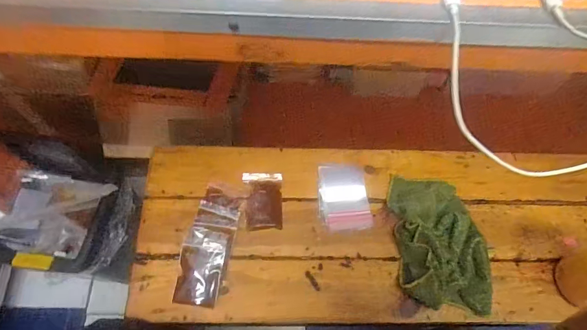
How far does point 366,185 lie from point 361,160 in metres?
0.05

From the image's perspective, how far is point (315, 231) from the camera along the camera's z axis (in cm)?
60.6

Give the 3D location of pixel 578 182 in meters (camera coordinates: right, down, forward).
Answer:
(0.490, 0.030, 0.643)

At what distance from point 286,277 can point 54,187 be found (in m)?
0.54

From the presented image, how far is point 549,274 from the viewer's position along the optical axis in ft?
1.91

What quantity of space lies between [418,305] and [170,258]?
1.266 feet

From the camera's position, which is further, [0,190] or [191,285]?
[0,190]

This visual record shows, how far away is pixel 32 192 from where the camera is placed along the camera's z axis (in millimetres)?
757

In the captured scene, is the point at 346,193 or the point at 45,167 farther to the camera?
the point at 45,167

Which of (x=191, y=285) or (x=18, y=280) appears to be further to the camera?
(x=18, y=280)

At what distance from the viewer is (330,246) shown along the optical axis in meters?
0.60

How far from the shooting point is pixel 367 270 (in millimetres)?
582

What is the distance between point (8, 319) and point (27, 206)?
33.3 cm

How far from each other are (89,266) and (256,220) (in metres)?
0.40

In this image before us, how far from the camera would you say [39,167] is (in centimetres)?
79.5

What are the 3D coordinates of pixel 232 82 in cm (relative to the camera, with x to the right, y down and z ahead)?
(-11.5, -15.5, 69.9)

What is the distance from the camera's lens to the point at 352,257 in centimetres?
59.2

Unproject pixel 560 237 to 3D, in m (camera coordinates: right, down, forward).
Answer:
(0.439, 0.120, 0.614)

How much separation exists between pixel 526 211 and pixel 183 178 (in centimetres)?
58.7

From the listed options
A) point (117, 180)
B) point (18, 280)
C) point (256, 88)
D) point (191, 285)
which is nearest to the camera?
point (191, 285)

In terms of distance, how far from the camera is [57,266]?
730mm

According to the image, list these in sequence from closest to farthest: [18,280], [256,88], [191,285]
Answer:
1. [191,285]
2. [256,88]
3. [18,280]

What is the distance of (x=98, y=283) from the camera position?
0.99 meters
